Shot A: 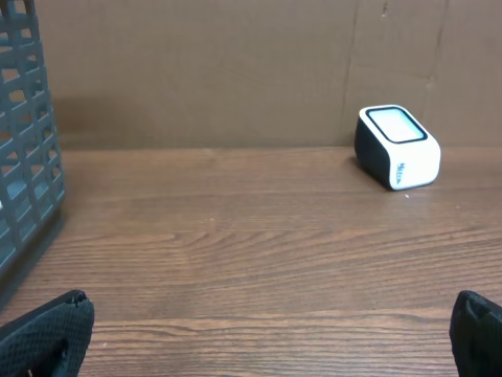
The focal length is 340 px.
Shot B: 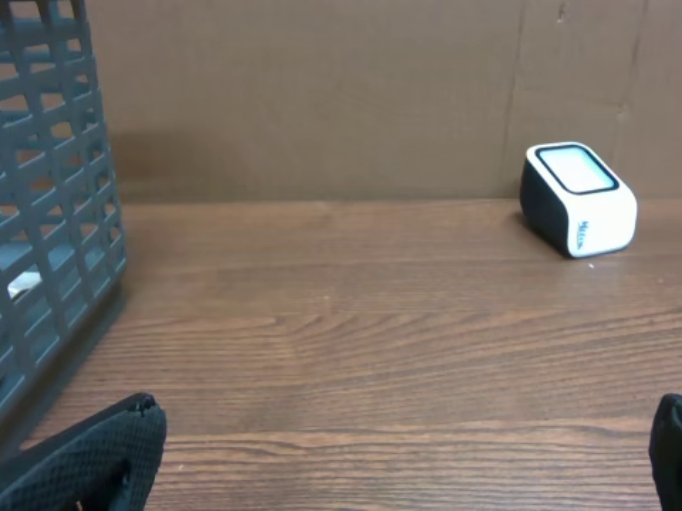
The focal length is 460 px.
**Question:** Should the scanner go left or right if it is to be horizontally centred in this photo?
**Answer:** left

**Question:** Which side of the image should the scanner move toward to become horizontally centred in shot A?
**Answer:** left

